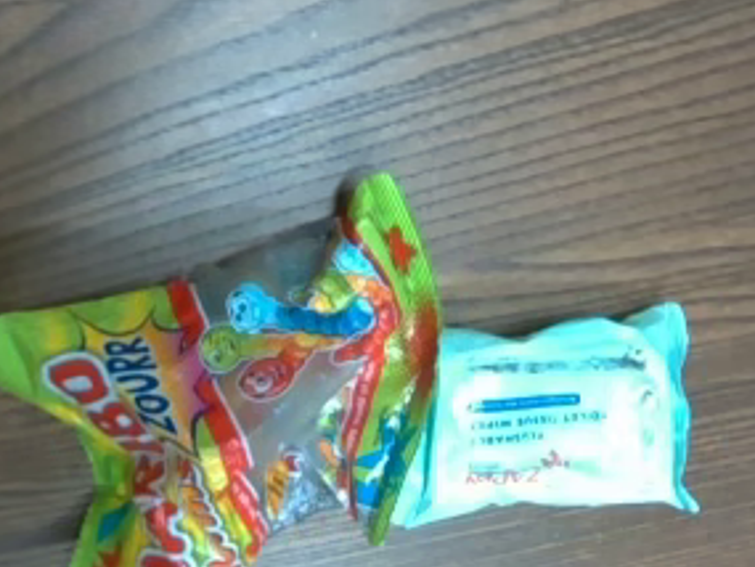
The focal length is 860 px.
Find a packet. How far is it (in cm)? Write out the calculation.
Location: (560, 417)
Endpoints: (536, 334), (546, 506)
Apparent span = sqrt((546 - 536)^2 + (506 - 334)^2) = 172 px
True span: about 6.7 cm
Depth = focal length * true span / apparent span = 860 * 6.7 / 172 = 33.5 cm
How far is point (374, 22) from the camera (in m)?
0.331
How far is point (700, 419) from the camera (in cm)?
38.1
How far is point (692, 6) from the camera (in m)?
0.356
